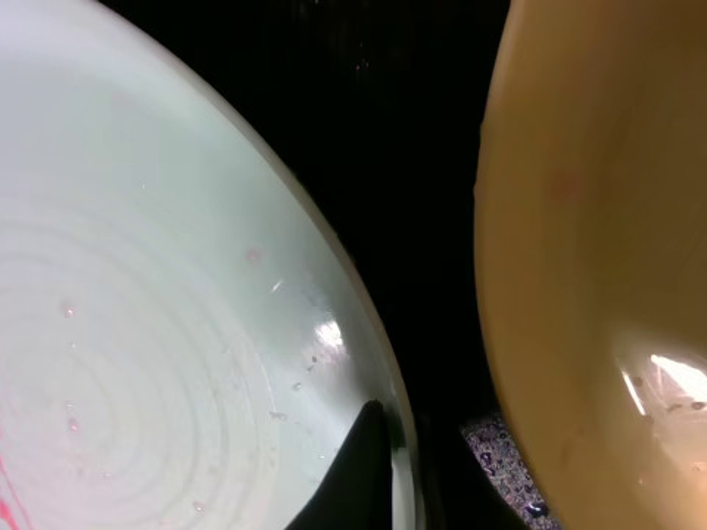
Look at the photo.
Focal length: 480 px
Question: For this image, is the yellow plate located at <690, 221> less than 5.5 centimeters away from the camera? Write 1 for yes and 0 for no.
Answer: 0

Question: Checking: how far is the spot at <678, 333> from my camera right now (centimeters)? A rough figure will do.
Answer: 8 centimeters

Question: How far apart are the yellow plate located at <690, 221> and the spot at <665, 112> in real space, point to point (centimeters)? A rough figure will do.
Answer: 2 centimeters

Question: Along the viewing direction, how far away is the spot at <523, 130> (centimeters)? A rough figure will do.
Answer: 7 centimeters

Question: what is distance of the spot at <55, 218> to the camera
[centimeters] A rough figure will do.
Answer: 11 centimeters

Question: Could you estimate how far the spot at <252, 190> is from the camera (centimeters)? A rough figure will do.
Answer: 9 centimeters

